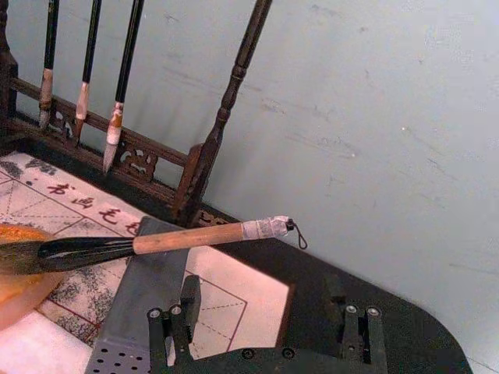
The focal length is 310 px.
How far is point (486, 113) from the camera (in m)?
0.33
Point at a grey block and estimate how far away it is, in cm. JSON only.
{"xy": [153, 276], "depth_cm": 22.5}
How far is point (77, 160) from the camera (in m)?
0.43
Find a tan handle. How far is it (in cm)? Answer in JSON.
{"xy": [270, 227], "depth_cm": 21.2}
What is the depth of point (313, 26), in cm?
34.5
